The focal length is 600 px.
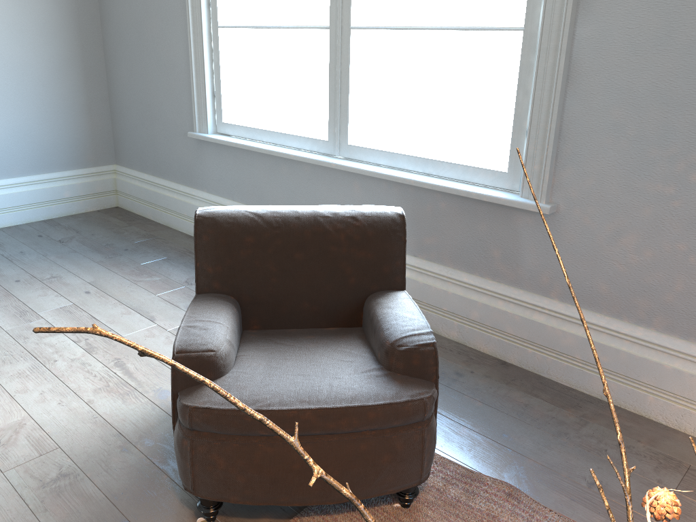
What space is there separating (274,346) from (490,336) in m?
1.21

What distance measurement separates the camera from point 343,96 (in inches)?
128

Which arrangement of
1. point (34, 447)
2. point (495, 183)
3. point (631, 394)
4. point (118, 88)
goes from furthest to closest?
point (118, 88)
point (495, 183)
point (631, 394)
point (34, 447)

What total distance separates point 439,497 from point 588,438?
0.70 metres

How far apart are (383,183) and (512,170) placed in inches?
28.6

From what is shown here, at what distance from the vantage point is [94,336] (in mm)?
2963

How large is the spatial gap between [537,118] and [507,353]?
1.07 m

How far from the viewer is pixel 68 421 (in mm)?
2305

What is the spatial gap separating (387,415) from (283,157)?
2162mm

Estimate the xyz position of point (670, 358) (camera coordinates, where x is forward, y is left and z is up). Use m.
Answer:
(2.32, -1.24, -0.39)

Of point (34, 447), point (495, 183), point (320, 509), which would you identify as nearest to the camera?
point (320, 509)

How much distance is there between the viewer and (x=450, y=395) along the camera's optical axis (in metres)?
2.53

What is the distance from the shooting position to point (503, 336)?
9.19 feet

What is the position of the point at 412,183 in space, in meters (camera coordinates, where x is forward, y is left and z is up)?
(2.92, -0.31, 0.36)

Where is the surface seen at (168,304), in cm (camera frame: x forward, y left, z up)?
(333, 99, -26)

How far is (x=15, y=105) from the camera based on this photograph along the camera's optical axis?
4.46 m

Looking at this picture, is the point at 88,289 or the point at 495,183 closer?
the point at 495,183

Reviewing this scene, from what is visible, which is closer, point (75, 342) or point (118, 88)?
point (75, 342)

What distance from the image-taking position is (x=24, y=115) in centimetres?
452

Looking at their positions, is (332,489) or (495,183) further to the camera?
(495,183)

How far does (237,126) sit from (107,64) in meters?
1.67

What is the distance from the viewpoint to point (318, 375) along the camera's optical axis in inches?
71.5

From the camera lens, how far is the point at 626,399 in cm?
246
